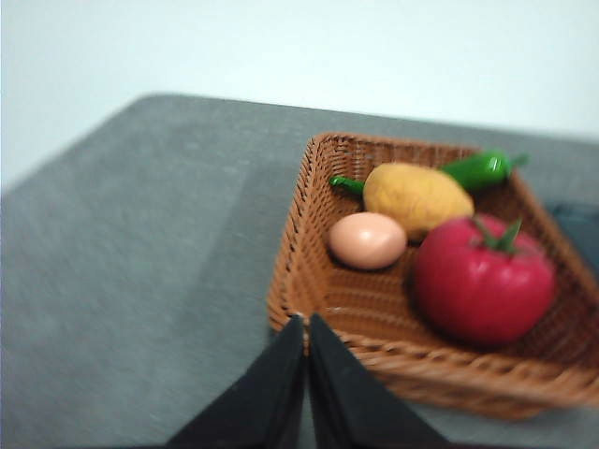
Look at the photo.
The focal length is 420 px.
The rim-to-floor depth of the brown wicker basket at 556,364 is 0.053 metres.
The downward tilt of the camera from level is 32°.
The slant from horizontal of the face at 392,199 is 64°.
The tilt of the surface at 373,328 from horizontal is 2°.
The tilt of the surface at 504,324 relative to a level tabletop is 86°.
